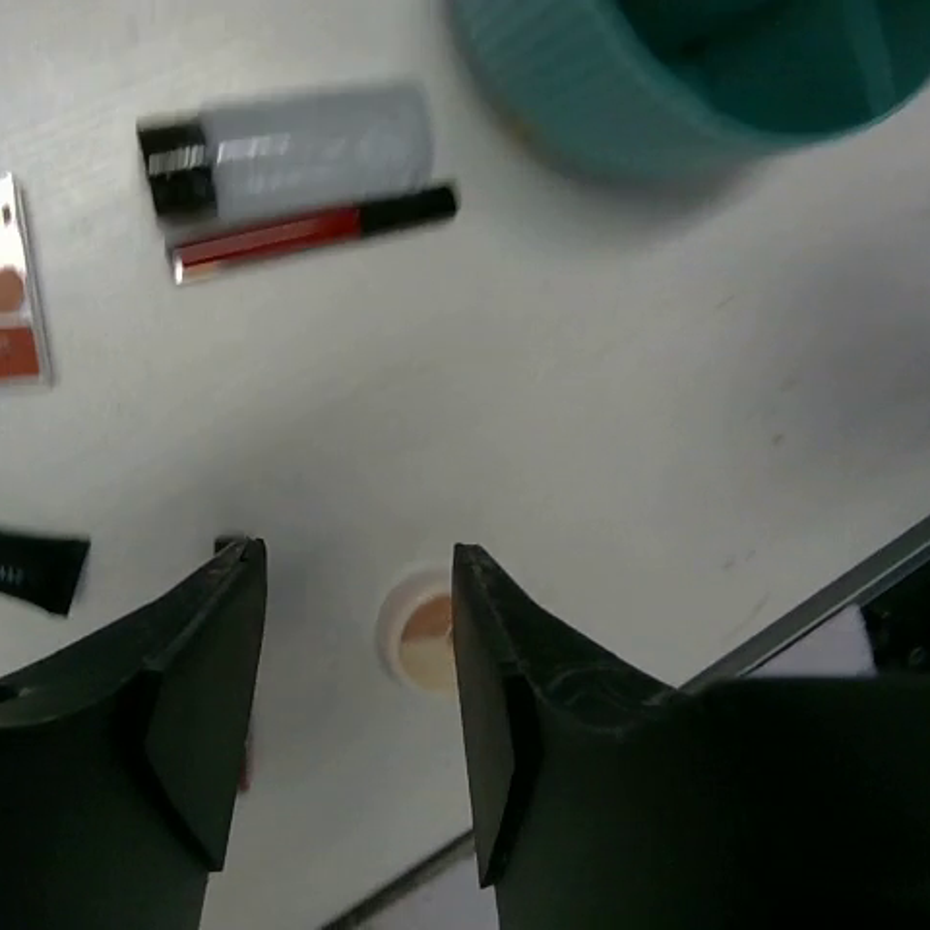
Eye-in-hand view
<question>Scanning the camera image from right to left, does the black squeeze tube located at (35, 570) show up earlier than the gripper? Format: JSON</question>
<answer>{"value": "no"}</answer>
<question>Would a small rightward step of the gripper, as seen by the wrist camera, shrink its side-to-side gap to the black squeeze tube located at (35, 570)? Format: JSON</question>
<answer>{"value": "no"}</answer>
